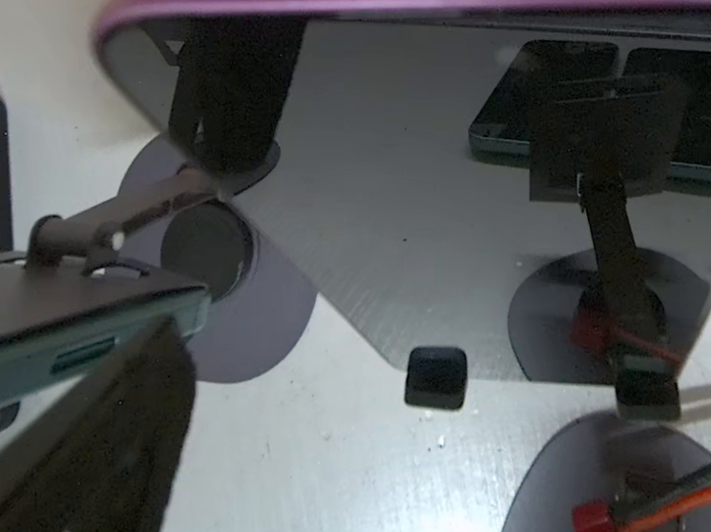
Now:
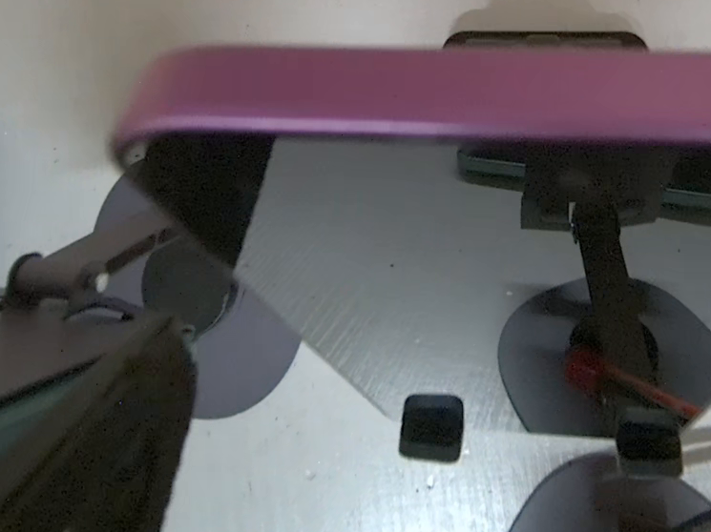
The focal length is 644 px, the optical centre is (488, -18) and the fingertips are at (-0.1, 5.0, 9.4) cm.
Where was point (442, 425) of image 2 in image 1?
[445, 375]
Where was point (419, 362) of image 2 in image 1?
[430, 328]
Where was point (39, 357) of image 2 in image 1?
[58, 303]
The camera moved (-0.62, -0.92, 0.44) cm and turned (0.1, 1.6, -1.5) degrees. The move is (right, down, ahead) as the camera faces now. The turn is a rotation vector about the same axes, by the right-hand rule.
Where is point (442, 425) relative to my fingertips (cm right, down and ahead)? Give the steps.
Match in image 1: (445, 375)
Lens distortion: small
Without the rotation = (445, 375) rotated by (-0.1, -1.6, 1.5) degrees = (417, 376)
Disparity in y = 376 - 425 = -49 px
Pixels from centre = 376 - (-18) = 394 px
Depth = (focal length * move down - pixels from centre * move ahead) / disparity = (644 * (-0.92) - 394 * 0.44) / (-49) = (-592.48 - 173.36) / (-49) = -765.84 / (-49) = 15.6 cm
Right of the camera ≈ -1.1 cm
Down from the camera ≈ 10.1 cm
From the fingertips = (right, down, depth) - fingertips = (-1.1, 10.1, 15.6) - (-0.1, 5.0, 9.4) = (-1.0, 5.1, 6.2) cm
Between the fingers? no
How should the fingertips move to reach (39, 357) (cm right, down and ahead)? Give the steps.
Match in image 1: (58, 303)
Lens distortion: small
Without the rotation = (58, 303) rotated by (-0.1, -1.6, 1.5) degrees = (23, 299)
Disparity in y = 299 - 357 = -58 px
Pixels from centre = 299 - (-18) = 317 px
Depth = (focal length * move down - pixels from centre * move ahead) / disparity = (644 * (-0.92) - 317 * 0.44) / (-58) = (-592.48 - 139.48) / (-58) = -731.96 / (-58) = 12.6 cm
Right of the camera ≈ -8.8 cm
Down from the camera ≈ 6.9 cm
From the fingertips = (right, down, depth) - fingertips = (-8.8, 6.9, 12.6) - (-0.1, 5.0, 9.4) = (-8.7, 1.9, 3.2) cm
Between the fingers? no
